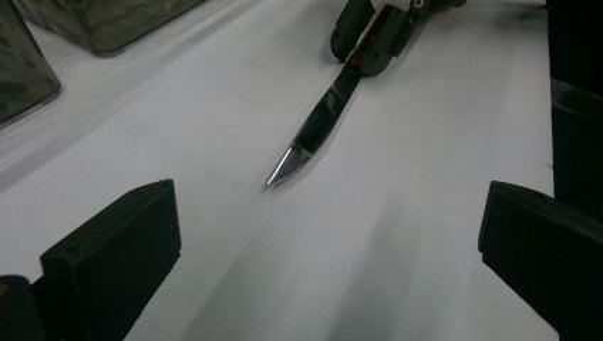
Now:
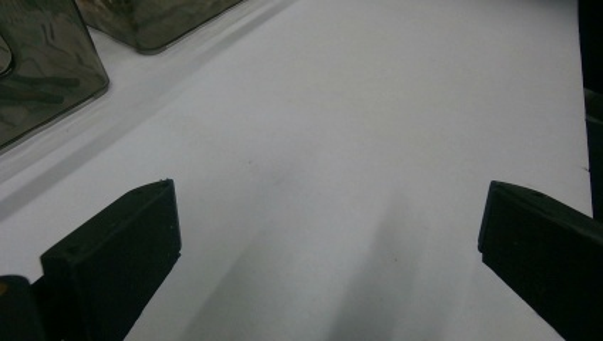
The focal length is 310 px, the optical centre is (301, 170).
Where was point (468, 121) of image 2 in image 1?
[435, 120]
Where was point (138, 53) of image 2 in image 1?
[94, 55]
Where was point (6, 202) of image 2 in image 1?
out of view
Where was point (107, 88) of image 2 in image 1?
[58, 93]
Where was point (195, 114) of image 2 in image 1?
[152, 118]
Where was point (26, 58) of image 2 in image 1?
out of view
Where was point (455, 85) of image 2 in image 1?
[424, 84]
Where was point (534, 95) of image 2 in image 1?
[501, 93]
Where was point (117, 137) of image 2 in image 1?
[67, 144]
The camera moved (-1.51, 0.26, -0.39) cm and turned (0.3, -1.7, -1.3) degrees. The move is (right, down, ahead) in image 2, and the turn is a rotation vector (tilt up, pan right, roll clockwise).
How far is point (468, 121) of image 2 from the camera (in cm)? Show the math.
Match in image 1: (435, 120)
Lens distortion: small
Corrected for the turn = (435, 120) rotated by (-0.3, 1.7, 1.3) degrees = (447, 124)
Disparity in x = 447 − 468 = -21 px
Pixels from centre = 447 − 301 = 146 px
Depth = (focal length × move right − pixels from centre × move ahead) ÷ disparity = (310 × (-1.51) − 146 × (-0.39)) ÷ (-21) = (-468.1 − (-56.94)) ÷ (-21) = -411.16 ÷ (-21) = 19.6 cm
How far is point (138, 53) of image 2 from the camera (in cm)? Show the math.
Match in image 1: (94, 55)
Lens distortion: small
Corrected for the turn = (94, 55) rotated by (-0.3, 1.7, 1.3) degrees = (110, 55)
Disparity in x = 110 − 138 = -28 px
Pixels from centre = 110 − 301 = -191 px
Depth = (focal length × move right − pixels from centre × move ahead) ÷ disparity = (310 × (-1.51) − (-191) × (-0.39)) ÷ (-28) = (-468.1 − 74.49) ÷ (-28) = -542.59 ÷ (-28) = 19.4 cm
